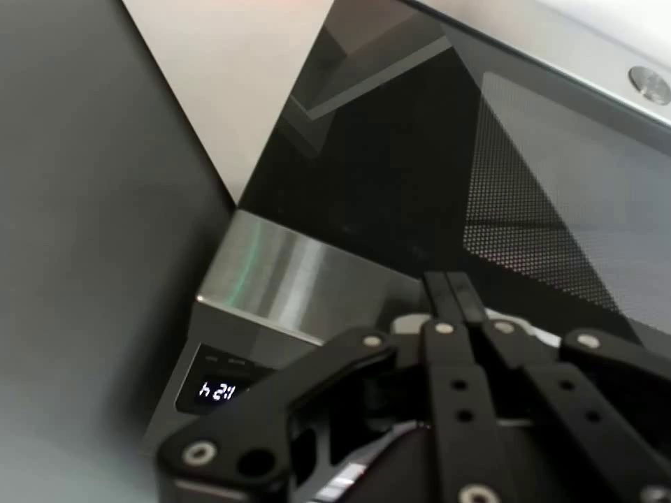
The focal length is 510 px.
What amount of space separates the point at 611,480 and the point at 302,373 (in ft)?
0.193

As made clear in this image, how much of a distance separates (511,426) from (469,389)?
0.011 metres

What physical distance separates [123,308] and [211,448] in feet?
1.396

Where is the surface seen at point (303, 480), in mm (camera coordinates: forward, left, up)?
(98, 6, -44)

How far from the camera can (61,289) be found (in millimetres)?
412

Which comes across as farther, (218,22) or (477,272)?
(218,22)

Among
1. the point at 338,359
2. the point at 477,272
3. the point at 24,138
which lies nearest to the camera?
the point at 338,359

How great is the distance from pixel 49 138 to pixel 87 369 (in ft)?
0.631

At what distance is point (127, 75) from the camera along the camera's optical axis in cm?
45.2

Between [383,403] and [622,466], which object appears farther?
[383,403]

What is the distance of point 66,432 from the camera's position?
0.429 metres

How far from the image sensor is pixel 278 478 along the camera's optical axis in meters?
0.087

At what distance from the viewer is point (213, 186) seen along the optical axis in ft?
1.934

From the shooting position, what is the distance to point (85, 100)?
41.4 cm

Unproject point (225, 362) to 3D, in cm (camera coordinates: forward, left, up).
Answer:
(44.6, 9.5, -9.6)

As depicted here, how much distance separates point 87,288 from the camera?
1.426 feet

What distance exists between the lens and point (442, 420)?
8.7 cm
